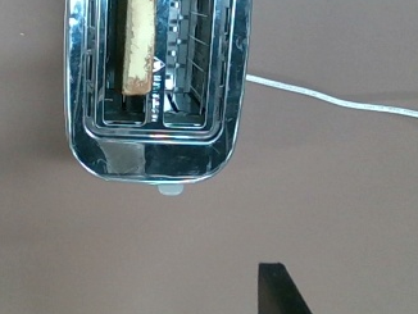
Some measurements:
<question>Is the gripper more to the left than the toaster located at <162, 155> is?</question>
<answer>Yep.</answer>
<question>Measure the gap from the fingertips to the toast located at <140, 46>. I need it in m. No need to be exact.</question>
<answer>0.24 m.</answer>
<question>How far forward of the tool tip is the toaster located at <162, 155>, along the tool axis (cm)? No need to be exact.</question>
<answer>27 cm.</answer>
